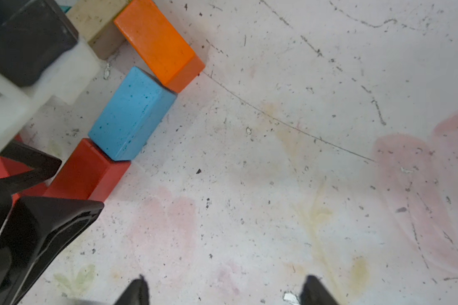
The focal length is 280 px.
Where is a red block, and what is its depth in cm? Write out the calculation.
Pixel: (88, 176)
Edges: (64, 164), (109, 193)
Size in the image = sqrt((109 - 64)^2 + (193 - 164)^2) = 54 px
True size ≈ 3.7 cm
Distance from the camera = focal length * true size / size in the image = 280 * 3.7 / 54 = 19.2 cm
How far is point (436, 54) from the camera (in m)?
0.189
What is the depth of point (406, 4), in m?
0.193
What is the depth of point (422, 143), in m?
0.187
